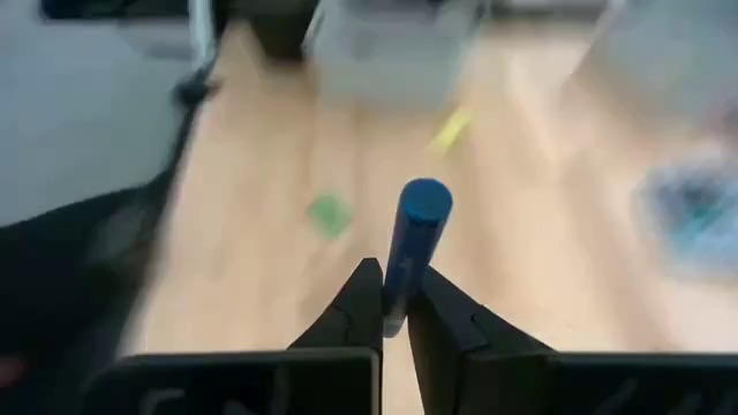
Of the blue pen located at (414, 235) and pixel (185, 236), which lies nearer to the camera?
The blue pen located at (414, 235).
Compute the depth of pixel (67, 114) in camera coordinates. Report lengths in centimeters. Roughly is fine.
47 centimeters.
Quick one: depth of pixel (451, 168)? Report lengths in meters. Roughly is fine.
0.45 meters.
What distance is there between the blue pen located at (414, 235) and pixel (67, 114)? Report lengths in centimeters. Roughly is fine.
57 centimeters.
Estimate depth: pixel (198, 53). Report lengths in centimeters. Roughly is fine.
54 centimeters.
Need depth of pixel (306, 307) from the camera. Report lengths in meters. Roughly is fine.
0.34 meters.
